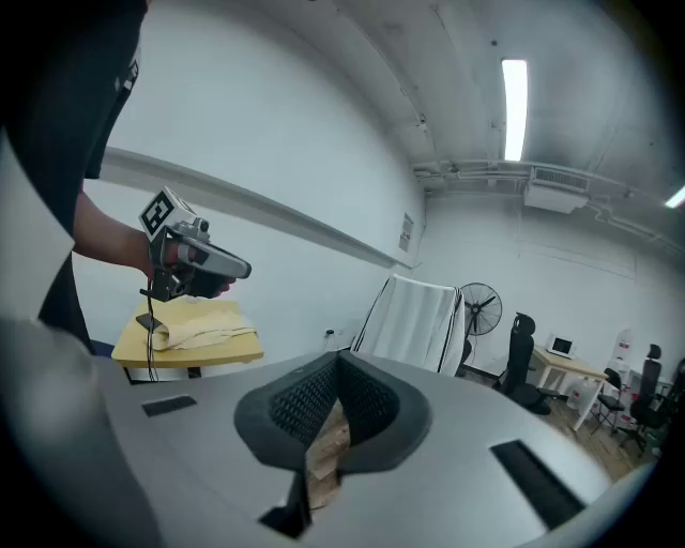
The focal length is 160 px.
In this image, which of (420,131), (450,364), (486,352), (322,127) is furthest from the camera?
(486,352)

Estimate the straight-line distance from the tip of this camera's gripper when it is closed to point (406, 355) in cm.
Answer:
59.0

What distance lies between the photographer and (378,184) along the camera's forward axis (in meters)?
1.78

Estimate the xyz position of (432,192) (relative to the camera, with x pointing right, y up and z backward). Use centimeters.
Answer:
(182.3, 163.9, -283.6)

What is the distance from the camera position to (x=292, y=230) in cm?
131.8

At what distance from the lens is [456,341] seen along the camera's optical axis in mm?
521

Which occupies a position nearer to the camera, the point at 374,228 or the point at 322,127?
the point at 322,127

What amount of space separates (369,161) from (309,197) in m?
0.96

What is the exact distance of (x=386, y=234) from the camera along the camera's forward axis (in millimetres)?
2093

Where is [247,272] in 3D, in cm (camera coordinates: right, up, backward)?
(-15.3, 0.1, -24.0)

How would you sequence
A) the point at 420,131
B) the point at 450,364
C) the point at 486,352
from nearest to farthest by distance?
1. the point at 450,364
2. the point at 420,131
3. the point at 486,352

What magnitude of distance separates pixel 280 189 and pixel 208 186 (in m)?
0.50

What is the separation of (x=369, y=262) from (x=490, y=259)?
6.947ft

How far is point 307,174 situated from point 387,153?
1378mm

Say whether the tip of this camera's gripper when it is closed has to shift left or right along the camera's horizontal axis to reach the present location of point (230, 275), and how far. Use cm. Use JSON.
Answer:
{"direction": "left", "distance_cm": 16.6}

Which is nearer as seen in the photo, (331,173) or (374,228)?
(331,173)

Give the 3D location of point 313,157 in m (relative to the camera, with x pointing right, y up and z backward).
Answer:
(-0.238, 0.927, -1.134)

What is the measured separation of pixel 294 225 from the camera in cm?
132.2

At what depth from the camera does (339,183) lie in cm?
137.9

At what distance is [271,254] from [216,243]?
1.356 ft

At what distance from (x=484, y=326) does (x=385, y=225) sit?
2.12 m

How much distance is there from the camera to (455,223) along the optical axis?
8.575ft

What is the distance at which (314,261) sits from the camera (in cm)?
153.7

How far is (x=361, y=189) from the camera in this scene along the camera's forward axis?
1.59m

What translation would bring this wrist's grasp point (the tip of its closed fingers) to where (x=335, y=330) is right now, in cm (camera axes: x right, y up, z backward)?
(-8.0, -64.7, -181.9)

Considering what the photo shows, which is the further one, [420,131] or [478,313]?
[478,313]

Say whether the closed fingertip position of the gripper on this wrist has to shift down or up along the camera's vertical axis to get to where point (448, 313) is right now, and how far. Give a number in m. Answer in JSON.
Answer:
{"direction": "down", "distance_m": 0.091}
